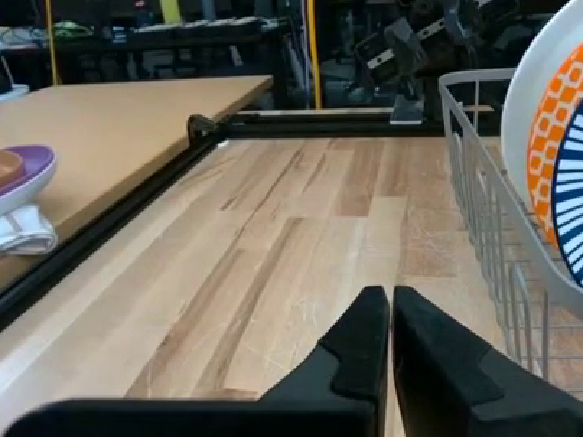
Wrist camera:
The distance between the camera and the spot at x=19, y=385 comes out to 13.5 inches.
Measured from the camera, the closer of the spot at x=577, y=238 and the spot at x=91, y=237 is the spot at x=577, y=238.
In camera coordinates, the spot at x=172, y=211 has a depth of 22.8 inches.
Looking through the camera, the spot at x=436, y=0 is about 20.4 inches away.
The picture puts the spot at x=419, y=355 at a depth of 2.9 inches.
